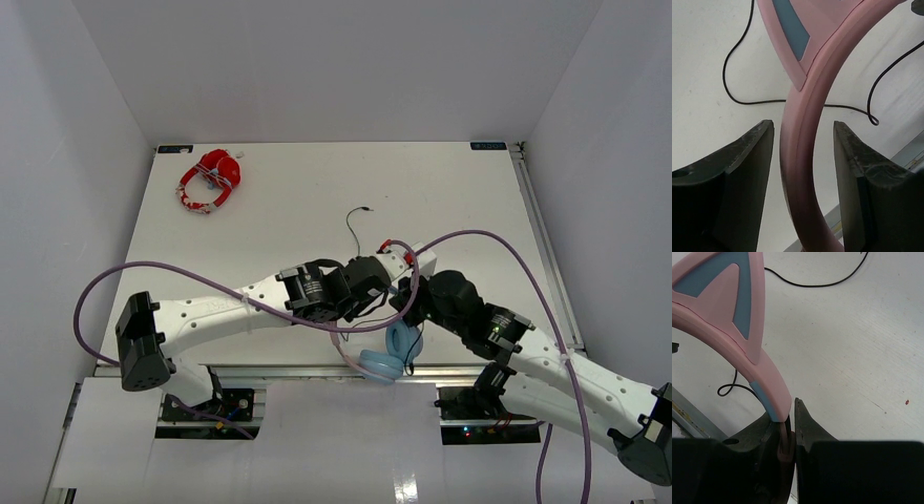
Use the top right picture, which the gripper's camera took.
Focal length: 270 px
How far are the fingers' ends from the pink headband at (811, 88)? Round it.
Around 6 centimeters
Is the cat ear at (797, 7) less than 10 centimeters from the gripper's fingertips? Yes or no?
Yes
